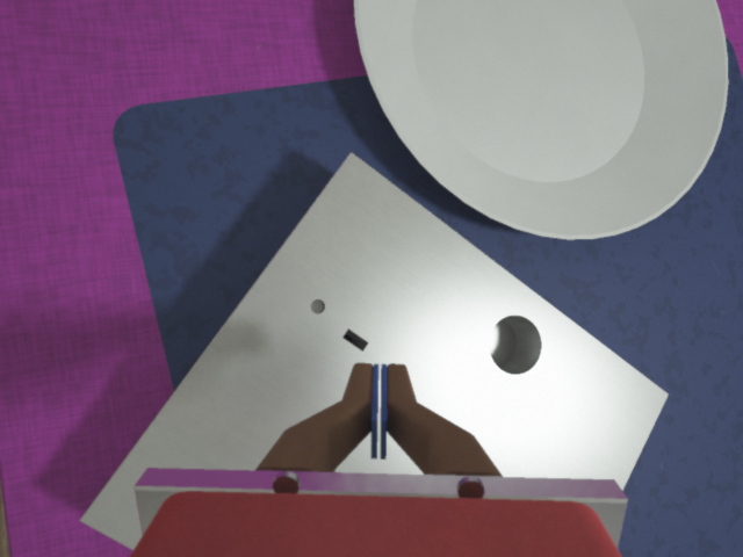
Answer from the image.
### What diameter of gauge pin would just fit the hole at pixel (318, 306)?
6 mm.

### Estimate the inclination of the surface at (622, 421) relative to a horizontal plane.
0 degrees.

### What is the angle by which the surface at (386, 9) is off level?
33 degrees.

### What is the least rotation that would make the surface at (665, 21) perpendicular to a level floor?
57 degrees.

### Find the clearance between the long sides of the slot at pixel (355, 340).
5 mm.

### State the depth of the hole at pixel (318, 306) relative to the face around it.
8 mm.

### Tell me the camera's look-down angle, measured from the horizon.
76 degrees.

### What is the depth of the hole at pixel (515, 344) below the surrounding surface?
23 mm.

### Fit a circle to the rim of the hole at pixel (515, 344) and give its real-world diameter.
28 mm.

